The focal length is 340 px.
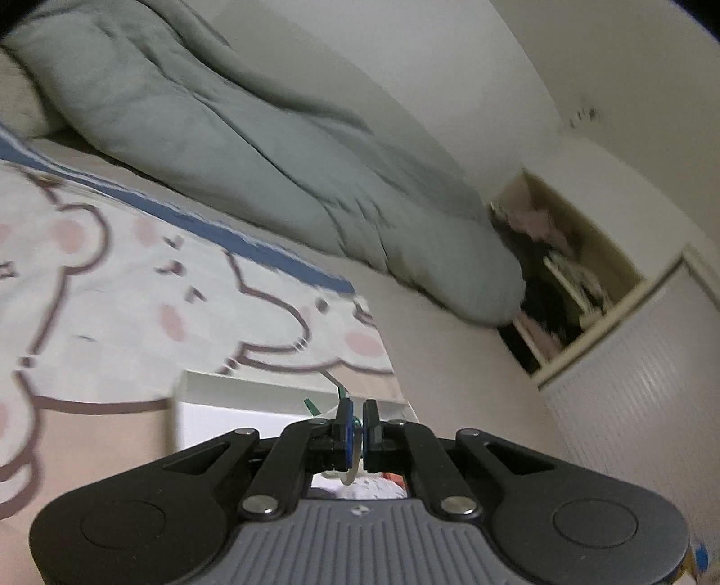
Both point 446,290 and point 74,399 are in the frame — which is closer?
point 74,399

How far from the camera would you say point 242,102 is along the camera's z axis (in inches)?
22.58

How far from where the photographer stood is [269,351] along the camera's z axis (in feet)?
1.385

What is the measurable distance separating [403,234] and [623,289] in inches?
39.15

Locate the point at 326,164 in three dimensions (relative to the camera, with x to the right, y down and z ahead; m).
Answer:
(-0.072, -0.367, 0.690)

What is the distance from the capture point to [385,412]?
44.8 cm

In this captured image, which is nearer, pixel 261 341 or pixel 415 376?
pixel 261 341

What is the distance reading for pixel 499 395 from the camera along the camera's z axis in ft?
2.924

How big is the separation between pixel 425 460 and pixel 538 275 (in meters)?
1.573

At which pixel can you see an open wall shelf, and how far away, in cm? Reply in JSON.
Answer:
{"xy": [564, 282], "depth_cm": 114.8}

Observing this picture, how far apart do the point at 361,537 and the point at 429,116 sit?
137.0cm

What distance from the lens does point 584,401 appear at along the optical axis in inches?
40.00

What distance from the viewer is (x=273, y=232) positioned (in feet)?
2.103

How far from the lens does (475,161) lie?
1.296 metres

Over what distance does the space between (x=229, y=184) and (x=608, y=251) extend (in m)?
1.374

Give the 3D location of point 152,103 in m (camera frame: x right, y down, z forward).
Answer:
(-0.366, -0.401, 0.411)

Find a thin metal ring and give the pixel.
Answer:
(353, 468)

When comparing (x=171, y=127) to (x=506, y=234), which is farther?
(x=506, y=234)

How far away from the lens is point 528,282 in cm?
140.4
